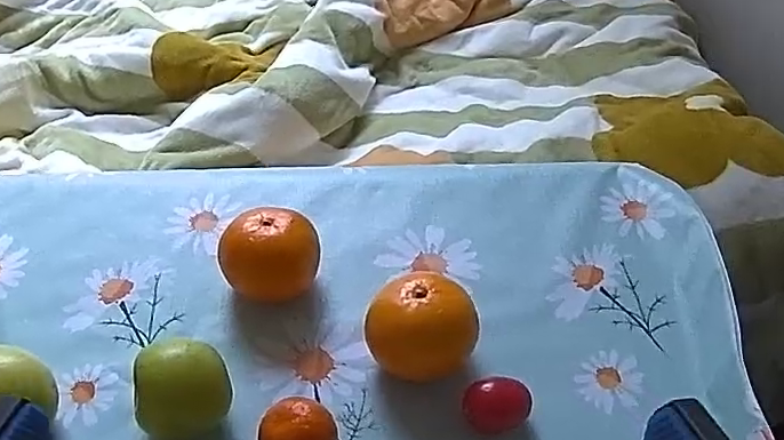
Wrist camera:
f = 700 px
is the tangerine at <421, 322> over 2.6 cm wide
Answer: yes
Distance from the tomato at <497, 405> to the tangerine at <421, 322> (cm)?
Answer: around 5.6 cm
